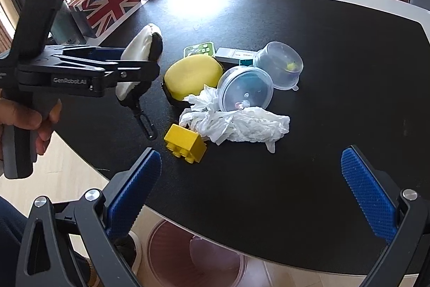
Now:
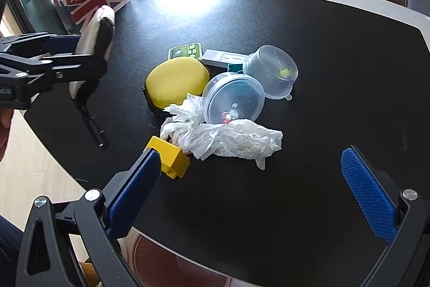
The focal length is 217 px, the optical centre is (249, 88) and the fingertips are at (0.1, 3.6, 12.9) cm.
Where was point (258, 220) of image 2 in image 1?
[269, 200]
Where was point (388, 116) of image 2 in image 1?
[390, 106]
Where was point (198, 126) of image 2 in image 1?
[214, 114]
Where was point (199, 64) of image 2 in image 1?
[213, 60]
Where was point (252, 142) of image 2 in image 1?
[263, 126]
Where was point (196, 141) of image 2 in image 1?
[213, 127]
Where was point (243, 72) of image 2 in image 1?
[253, 66]
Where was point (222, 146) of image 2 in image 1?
[236, 131]
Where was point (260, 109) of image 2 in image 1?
[269, 98]
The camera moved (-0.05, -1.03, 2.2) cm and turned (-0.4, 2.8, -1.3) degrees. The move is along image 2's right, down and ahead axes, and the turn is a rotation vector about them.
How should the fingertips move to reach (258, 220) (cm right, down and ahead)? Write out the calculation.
Same point in image 1: (269, 200)
Lens distortion: too large to triangulate
Estimated depth ≈ 15.6 cm
Right of the camera ≈ 0.7 cm
Down from the camera ≈ 10.9 cm
Offset = (right, down, depth) - fingertips = (0.7, 10.9, 15.6) - (0.1, 3.6, 12.9) = (0.6, 7.3, 2.7) cm
Between the fingers? no
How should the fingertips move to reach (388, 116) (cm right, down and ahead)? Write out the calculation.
Same point in image 1: (390, 106)
Lens distortion: large, but it has little effect on this depth
Without the rotation = (390, 106) rotated by (0.4, -2.8, 1.3) degrees = (375, 107)
Shift in x = 375 - 388 = -13 px
Pixels from centre = 375 - 249 = 126 px
Depth = (focal length × move right - pixels from centre × move ahead) / shift = (217 × (-0.05) - 126 × 2.2) / (-13) = (-10.85 - 277.2) / (-13) = -288.05 / (-13) = 22.2 cm
Right of the camera ≈ 16.8 cm
Down from the camera ≈ 3.4 cm
Offset = (right, down, depth) - fingertips = (16.8, 3.4, 22.2) - (0.1, 3.6, 12.9) = (16.7, -0.2, 9.3) cm
Between the fingers? no
